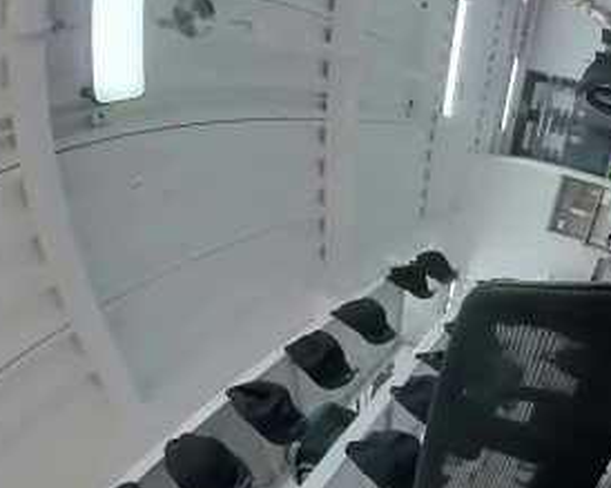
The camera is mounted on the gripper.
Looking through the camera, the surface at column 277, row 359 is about 1177mm away.
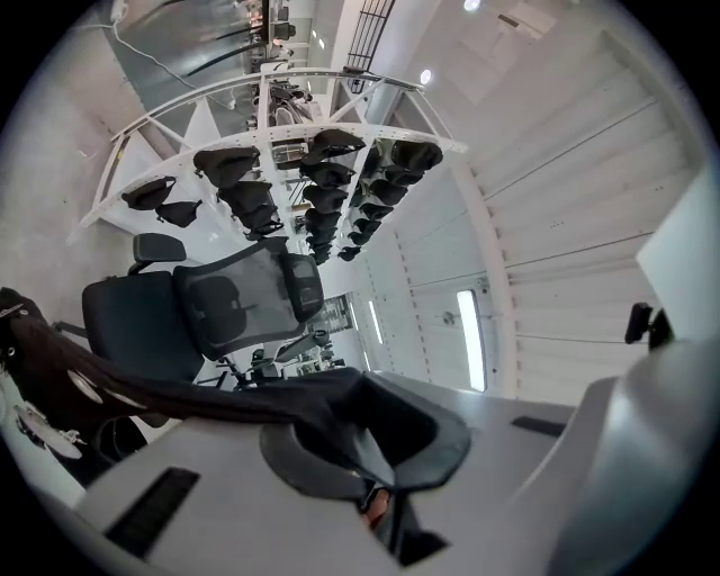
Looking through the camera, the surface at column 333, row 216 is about 1155mm away.
